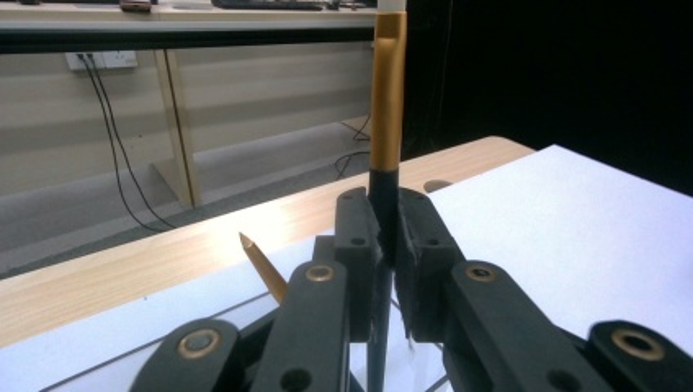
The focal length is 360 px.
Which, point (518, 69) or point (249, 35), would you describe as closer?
point (249, 35)

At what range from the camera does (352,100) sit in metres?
1.861

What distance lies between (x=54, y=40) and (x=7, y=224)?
99.6cm

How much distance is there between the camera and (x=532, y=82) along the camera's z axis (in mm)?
1228

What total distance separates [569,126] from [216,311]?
125.4 centimetres

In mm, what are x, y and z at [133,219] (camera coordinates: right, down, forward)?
(-856, 95, 1409)

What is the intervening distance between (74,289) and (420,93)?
1.394 meters

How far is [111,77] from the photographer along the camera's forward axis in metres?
1.092

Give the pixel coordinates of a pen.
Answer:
(388,123)

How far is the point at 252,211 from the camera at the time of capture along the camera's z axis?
1.297ft

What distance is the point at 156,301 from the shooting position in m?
0.254

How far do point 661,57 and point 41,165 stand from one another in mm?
1762

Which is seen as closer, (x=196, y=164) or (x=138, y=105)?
(x=138, y=105)

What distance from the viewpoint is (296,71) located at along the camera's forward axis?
1557 mm

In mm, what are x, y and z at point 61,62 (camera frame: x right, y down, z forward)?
(-808, -377, 993)

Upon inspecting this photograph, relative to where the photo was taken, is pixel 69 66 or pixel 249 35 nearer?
pixel 249 35

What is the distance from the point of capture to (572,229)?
1.231 feet

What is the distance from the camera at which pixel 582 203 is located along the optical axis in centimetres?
42.5
